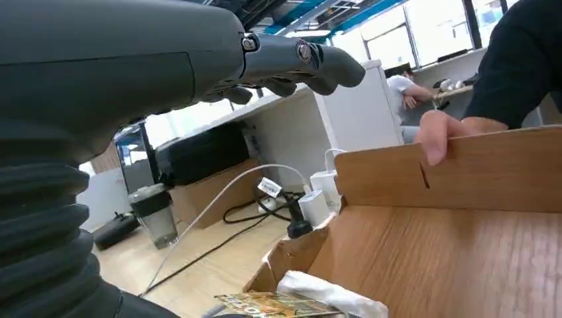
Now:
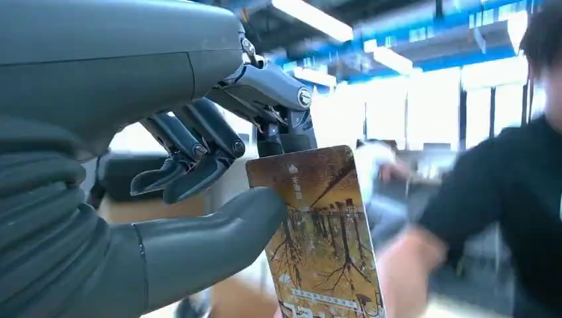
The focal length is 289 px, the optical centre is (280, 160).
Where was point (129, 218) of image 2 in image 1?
[204, 194]
